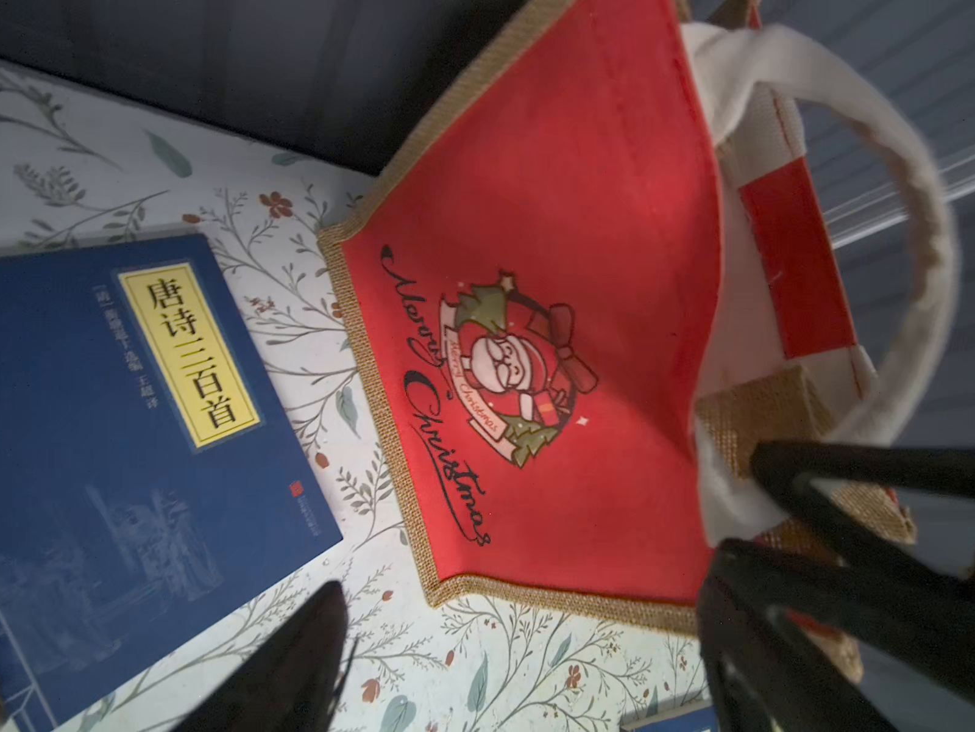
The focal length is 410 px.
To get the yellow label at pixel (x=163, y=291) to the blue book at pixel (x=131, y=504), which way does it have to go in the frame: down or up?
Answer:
down
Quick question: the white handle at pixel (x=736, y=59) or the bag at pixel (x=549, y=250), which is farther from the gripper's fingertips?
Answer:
the white handle
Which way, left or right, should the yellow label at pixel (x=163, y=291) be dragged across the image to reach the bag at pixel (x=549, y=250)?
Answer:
right
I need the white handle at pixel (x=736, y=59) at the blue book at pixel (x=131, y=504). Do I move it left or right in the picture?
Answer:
left
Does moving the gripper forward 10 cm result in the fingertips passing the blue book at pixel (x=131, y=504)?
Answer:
yes
